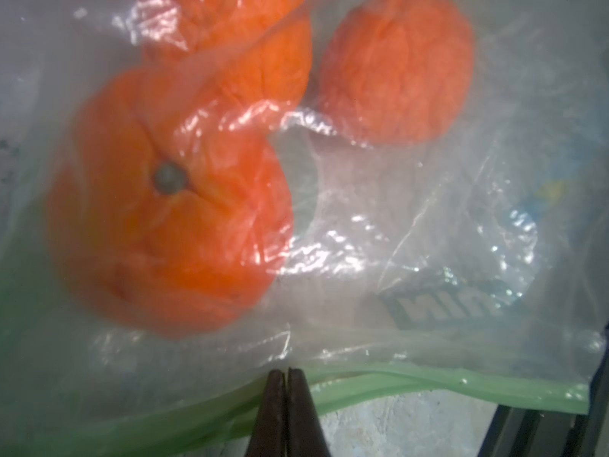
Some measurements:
Which has the lower depth value, the surface at (303, 348) or the surface at (227, 187)? Tell me briefly.
The nearer one is the surface at (227, 187).
how far between the surface at (169, 431) and the surface at (401, 391)
Give it in cm. Tell me briefly.
Looks like 10.5 centimetres.
What's the distance to the surface at (169, 431) from the camera position, in cm? Tell me briefly.
Its depth is about 9.4 centimetres.
Determine whether the surface at (576, 431) is positioned farther from the camera than the surface at (401, 391). Reply YES or NO.
YES
